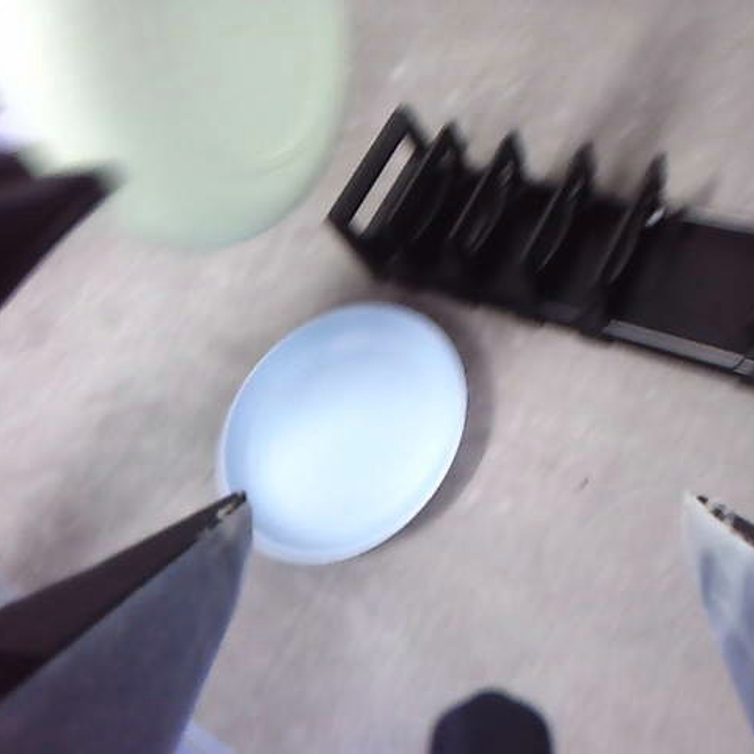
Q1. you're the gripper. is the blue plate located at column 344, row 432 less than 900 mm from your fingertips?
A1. Yep.

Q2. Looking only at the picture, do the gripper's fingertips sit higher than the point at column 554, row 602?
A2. Yep.

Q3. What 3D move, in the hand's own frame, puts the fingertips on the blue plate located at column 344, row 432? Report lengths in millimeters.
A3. Move 103 mm left, 163 mm down and 369 mm forward.

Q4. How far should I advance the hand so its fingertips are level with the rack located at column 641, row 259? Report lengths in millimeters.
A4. Looks like 388 mm.

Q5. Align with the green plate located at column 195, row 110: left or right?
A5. Left, I think.

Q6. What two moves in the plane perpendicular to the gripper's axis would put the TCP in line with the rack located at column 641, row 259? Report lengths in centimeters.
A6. The in-plane displacement from the gripper axis to the rack located at column 641, row 259 amounts to 11.5 cm right and 3.4 cm down.

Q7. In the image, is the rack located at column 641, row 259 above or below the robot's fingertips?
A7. In the image, the rack located at column 641, row 259 is above the robot's fingertips.

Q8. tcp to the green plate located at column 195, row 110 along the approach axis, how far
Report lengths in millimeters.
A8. About 231 mm, forward only.

